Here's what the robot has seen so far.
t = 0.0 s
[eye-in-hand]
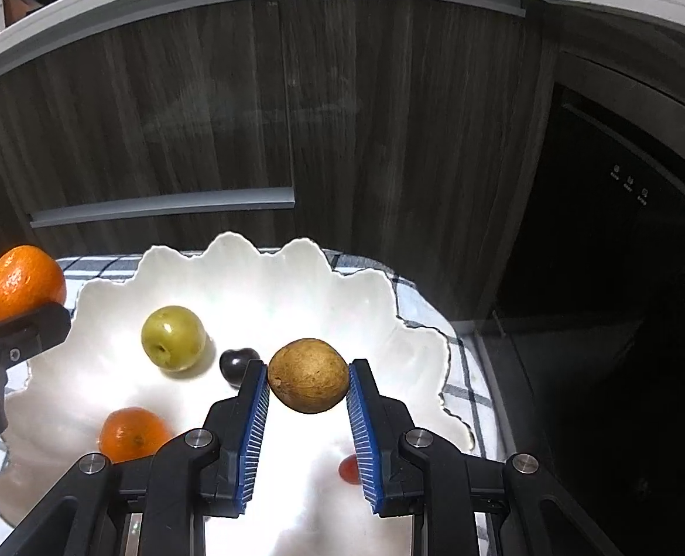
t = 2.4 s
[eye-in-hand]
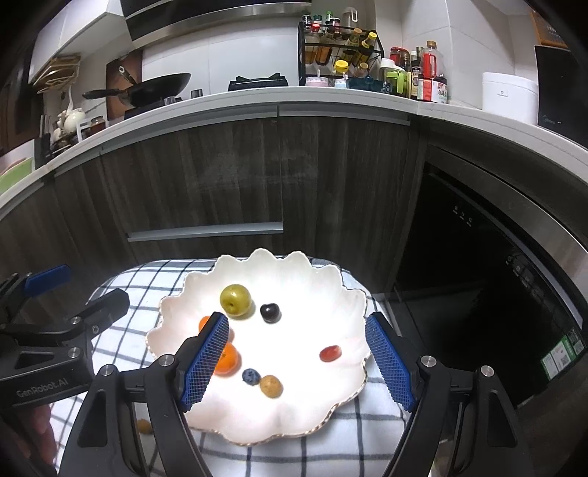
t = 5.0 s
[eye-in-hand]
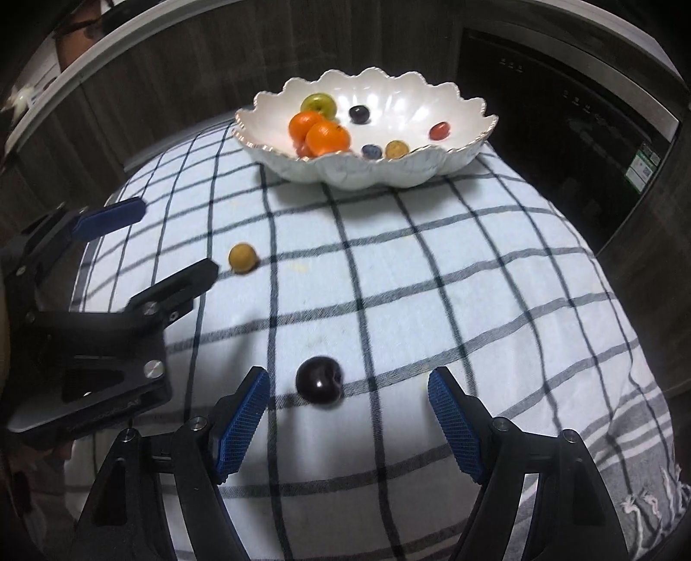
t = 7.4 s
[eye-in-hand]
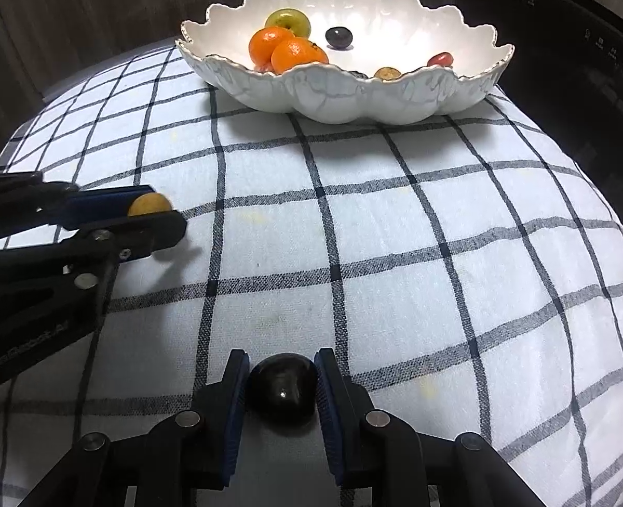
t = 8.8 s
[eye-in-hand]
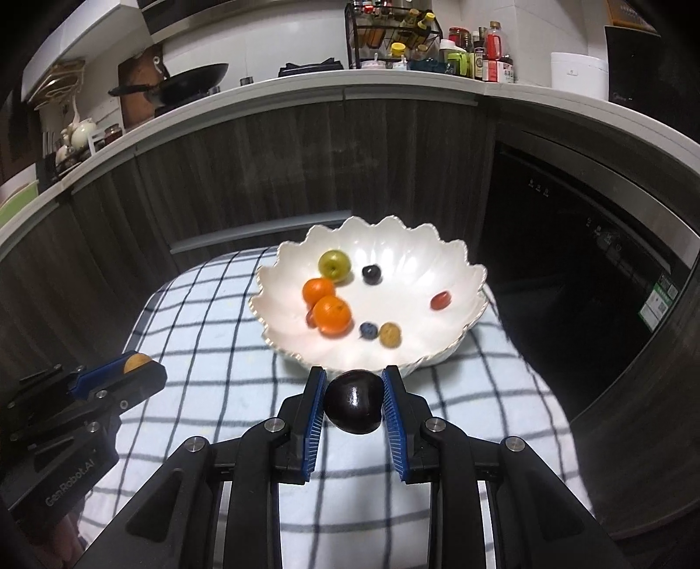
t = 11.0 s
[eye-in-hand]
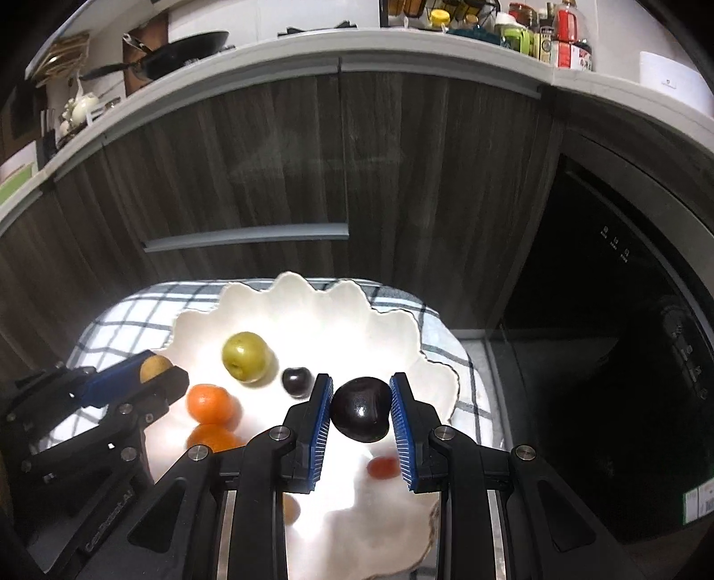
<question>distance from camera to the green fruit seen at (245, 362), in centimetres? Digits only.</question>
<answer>22.6</answer>
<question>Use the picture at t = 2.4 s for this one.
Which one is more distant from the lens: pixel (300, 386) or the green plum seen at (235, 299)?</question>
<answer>green plum seen at (235, 299)</answer>
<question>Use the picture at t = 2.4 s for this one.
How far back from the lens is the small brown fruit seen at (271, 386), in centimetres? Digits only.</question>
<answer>22.6</answer>
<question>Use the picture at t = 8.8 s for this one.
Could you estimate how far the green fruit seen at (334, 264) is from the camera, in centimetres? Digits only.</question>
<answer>37.6</answer>
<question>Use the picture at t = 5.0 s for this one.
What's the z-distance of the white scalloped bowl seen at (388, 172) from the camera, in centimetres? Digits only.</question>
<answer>18.3</answer>
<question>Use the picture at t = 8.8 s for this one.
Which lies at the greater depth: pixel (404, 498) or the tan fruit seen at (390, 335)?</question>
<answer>tan fruit seen at (390, 335)</answer>
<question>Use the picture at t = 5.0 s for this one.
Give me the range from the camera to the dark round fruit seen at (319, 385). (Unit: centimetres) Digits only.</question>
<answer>13.5</answer>
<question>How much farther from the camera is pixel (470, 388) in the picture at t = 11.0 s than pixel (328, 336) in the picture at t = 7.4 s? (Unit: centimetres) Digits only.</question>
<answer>11.1</answer>
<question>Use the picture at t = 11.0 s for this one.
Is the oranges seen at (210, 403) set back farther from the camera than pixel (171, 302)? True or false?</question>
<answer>False</answer>
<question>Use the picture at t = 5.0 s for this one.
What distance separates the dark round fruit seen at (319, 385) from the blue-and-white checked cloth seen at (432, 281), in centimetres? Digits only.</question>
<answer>10.8</answer>
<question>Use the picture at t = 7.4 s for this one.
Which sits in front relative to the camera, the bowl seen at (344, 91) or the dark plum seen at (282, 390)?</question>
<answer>dark plum</answer>
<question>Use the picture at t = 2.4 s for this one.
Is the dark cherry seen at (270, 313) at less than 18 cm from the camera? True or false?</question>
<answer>False</answer>
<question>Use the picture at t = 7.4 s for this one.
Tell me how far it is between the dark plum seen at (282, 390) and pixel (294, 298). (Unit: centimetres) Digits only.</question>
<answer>5.3</answer>
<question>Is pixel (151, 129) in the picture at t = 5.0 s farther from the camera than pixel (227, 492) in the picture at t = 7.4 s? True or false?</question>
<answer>True</answer>
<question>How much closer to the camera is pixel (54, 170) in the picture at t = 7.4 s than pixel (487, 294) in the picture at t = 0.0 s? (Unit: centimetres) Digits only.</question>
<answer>52.8</answer>
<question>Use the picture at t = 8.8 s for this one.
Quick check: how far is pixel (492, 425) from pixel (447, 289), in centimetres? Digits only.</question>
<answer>19.0</answer>
